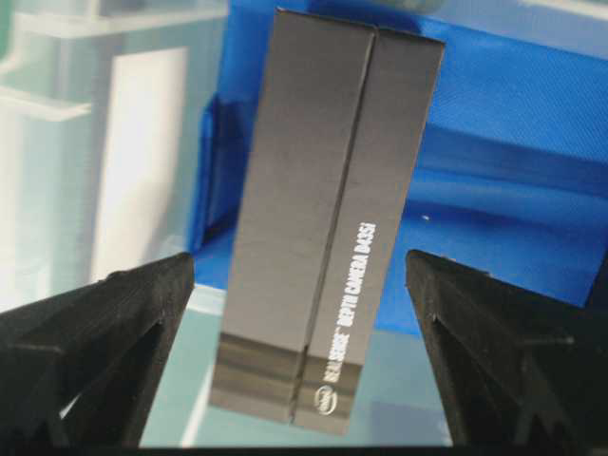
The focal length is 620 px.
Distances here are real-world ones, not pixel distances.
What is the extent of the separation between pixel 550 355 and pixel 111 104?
0.135 meters

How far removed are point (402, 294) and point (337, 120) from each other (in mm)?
134

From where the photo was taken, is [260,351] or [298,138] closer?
[298,138]

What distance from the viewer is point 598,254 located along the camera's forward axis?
10.86 inches

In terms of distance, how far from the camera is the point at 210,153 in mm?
257

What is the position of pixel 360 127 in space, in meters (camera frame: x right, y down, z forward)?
(0.018, -0.033, 0.183)

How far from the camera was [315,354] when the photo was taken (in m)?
0.214

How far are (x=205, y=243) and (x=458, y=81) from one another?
5.19 inches

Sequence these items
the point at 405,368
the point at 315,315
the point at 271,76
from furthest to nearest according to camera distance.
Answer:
the point at 405,368, the point at 315,315, the point at 271,76

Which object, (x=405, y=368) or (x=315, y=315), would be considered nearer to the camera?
(x=315, y=315)

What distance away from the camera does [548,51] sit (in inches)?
9.66

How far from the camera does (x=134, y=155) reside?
0.198 meters

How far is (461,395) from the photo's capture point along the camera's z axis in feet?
0.396

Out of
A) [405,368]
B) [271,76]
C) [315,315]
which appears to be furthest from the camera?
[405,368]

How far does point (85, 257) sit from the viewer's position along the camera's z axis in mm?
184

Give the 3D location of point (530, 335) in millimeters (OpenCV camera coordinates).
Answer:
(34, 14, 91)

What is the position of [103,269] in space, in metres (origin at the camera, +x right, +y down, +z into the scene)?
(-0.063, 0.010, 0.197)

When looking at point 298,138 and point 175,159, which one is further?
point 175,159

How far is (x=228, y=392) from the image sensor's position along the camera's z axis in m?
0.224

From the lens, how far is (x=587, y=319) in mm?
97

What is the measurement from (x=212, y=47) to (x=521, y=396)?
0.619ft

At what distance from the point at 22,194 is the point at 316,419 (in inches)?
5.16

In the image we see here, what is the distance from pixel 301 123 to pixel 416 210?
110mm
